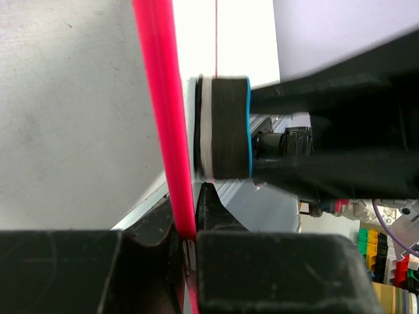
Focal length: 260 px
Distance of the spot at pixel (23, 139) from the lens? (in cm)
around 20.5 centimeters

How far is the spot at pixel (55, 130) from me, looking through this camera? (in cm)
around 22.6 centimeters

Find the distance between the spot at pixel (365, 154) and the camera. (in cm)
around 10.3 centimeters

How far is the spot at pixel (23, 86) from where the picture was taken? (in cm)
around 20.2 centimeters

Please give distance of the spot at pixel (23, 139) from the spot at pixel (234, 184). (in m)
around 0.391 meters

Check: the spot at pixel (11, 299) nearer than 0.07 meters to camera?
yes

